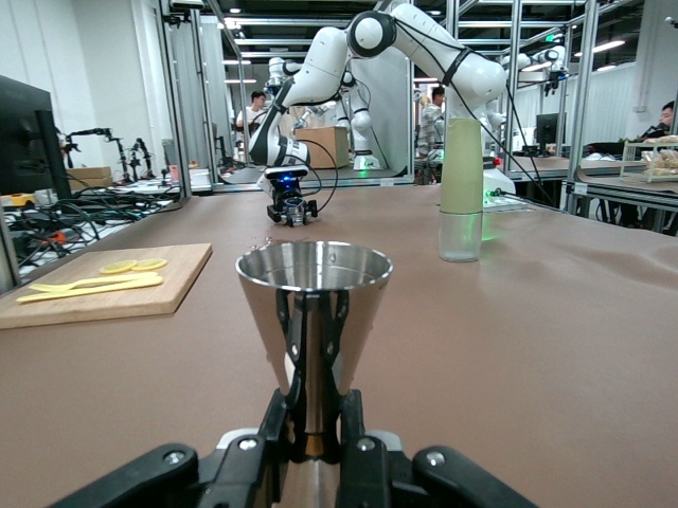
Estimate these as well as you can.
Prompt: Distance between the silver cup at x=314, y=307 and the spot at pixel x=38, y=469 please
Response: 11.3 inches.

Prompt: Find the distance between the silver cup at x=314, y=307 and the camera.
Response: 4.3 inches.

Prompt: Quick one: the spot at pixel x=86, y=374 nearer the lens than the spot at pixel x=203, y=251? Reply YES or NO.
Response: YES.

Prompt: Ranking the spot at pixel x=434, y=268 and the spot at pixel x=405, y=463 by distance from the camera, which comes out farther?
Response: The spot at pixel x=434, y=268.

Prompt: Could you estimate how far the spot at pixel x=38, y=469 is from the camera?
Response: 10.8 inches.

